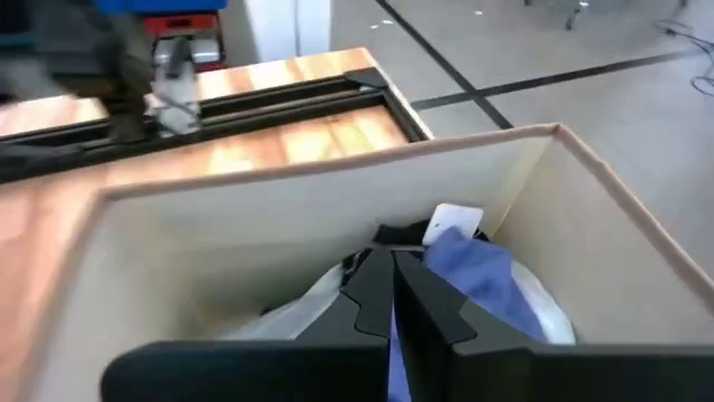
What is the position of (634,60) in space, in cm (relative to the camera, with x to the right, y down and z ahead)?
(171.4, -88.1, 222.3)

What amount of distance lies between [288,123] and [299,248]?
1.067ft

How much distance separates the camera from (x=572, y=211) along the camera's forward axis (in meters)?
0.244

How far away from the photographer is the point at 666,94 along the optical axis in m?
2.010

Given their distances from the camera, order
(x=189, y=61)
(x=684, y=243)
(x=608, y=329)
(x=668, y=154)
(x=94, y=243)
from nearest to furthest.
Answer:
(x=94, y=243), (x=608, y=329), (x=189, y=61), (x=684, y=243), (x=668, y=154)

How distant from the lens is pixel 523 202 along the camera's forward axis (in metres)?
0.289

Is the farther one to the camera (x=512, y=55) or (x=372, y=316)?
(x=512, y=55)

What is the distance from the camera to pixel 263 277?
292 millimetres

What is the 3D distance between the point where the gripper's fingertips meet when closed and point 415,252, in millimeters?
155

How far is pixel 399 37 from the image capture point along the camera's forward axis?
2281mm

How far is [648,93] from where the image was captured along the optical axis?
200.3 cm

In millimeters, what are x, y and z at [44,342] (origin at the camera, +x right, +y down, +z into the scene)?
(-130, 58, 148)

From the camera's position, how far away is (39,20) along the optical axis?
1.193ft

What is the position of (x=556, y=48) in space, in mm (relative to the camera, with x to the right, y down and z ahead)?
(1253, -976, 2272)

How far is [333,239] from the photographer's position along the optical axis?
0.273 meters

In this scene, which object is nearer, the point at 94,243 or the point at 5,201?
the point at 94,243

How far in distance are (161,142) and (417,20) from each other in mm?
2361

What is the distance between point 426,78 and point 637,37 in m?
1.618

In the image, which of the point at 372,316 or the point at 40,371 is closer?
the point at 372,316

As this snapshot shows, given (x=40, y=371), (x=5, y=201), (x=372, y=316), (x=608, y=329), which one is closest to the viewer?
(x=372, y=316)

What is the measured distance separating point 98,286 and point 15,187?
1.350 feet

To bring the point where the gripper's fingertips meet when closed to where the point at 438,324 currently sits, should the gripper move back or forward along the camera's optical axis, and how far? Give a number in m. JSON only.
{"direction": "back", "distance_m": 0.045}

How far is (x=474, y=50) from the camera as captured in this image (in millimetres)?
2214

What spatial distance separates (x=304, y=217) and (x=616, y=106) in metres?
2.250

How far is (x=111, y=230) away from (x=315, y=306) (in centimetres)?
12.7

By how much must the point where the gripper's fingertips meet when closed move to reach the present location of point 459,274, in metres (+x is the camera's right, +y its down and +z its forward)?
(0.056, 0.029, 0.130)

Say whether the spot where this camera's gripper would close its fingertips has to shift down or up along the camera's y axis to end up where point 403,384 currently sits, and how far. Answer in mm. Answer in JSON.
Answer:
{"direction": "down", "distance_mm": 76}
